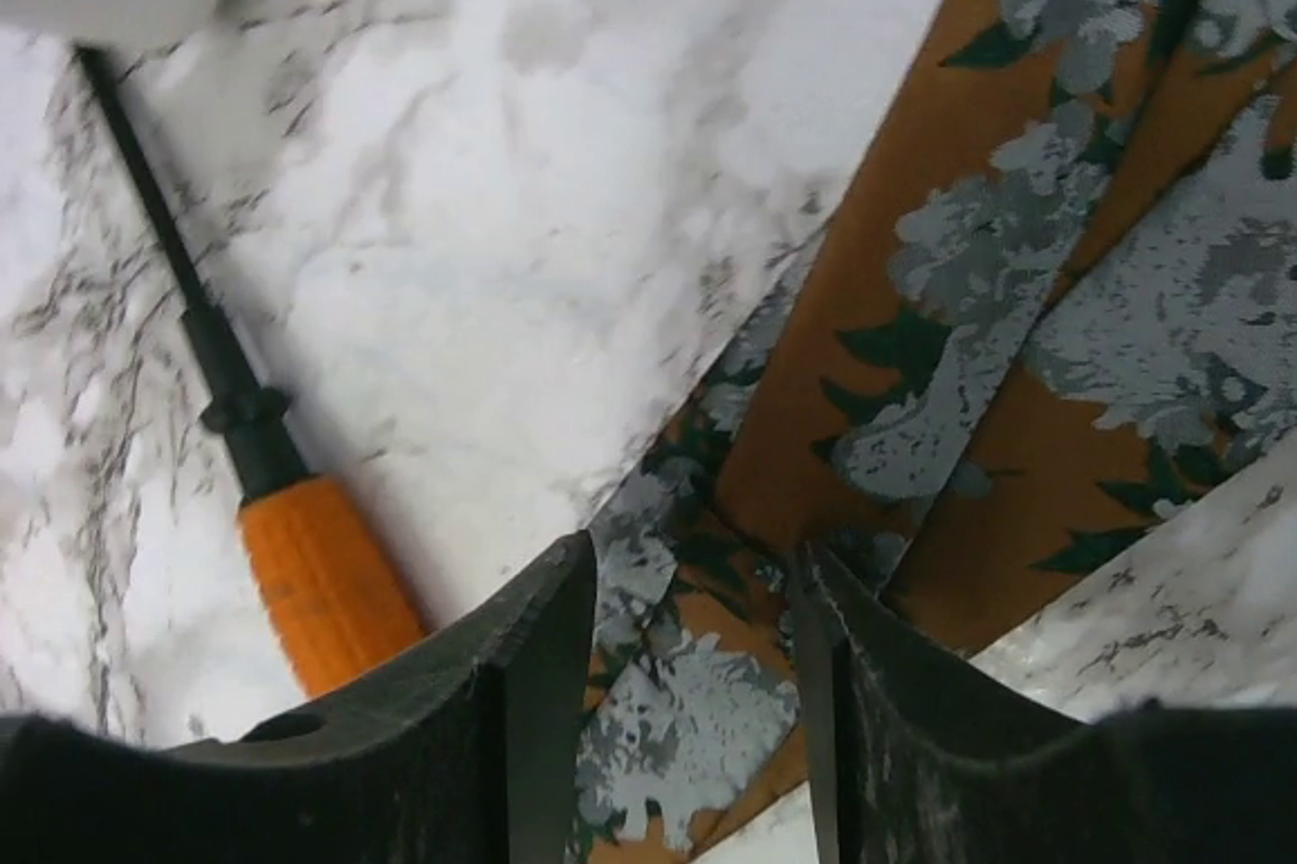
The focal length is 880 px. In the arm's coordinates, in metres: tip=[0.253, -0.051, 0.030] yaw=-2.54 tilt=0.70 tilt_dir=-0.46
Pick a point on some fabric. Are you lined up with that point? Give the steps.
Fabric: pixel (1134, 227)
Where the gripper would land if it went straight down: (721, 534)
Gap right in the image ≈ 0.064 m
Gap up in the image ≈ 0.054 m
Image right, in the arm's axes = (cos(yaw), sin(yaw)) = (cos(-2.54), sin(-2.54)) = (-0.824, -0.566)
Image up, in the arm's axes = (-sin(yaw), cos(yaw)) = (0.566, -0.824)
Move = gap right · image right + gap up · image up = 0.064 · (-0.824, -0.566) + 0.054 · (0.566, -0.824) = (-0.022, -0.081) m
New position = tip + move = (0.253, -0.051) + (-0.022, -0.081) = (0.231, -0.132) m
Distance to move = √((-0.022)² + (-0.081)²) = 0.084 m
Lined up (within 0.02 m)? 0.084 ≥ 0.02, so no
